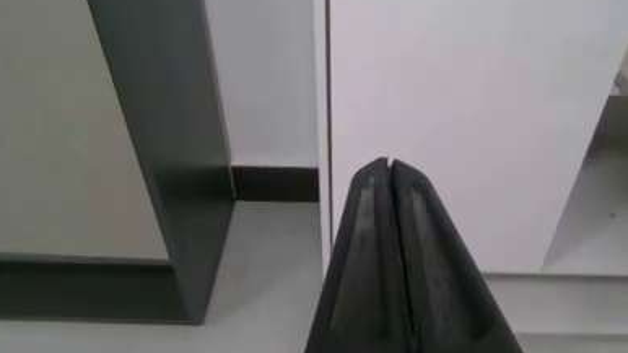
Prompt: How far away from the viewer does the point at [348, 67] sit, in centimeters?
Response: 41.6cm

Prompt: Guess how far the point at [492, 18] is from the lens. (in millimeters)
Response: 381mm

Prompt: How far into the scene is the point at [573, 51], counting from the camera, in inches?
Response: 15.3in

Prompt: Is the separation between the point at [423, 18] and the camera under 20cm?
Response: No

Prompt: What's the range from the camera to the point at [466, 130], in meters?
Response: 0.442m

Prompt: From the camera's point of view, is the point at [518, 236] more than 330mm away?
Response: Yes

